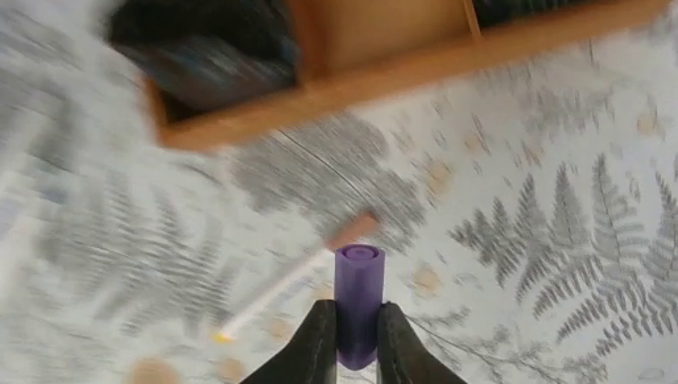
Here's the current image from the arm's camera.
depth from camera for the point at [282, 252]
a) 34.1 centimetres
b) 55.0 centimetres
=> a
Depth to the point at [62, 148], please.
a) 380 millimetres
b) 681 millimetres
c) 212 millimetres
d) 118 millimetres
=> a
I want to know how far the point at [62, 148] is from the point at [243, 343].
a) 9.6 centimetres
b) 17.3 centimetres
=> b
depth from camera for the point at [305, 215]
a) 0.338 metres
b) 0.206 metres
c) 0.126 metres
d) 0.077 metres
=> a
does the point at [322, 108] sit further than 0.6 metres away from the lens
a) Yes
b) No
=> b
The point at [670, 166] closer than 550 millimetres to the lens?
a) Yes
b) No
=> a
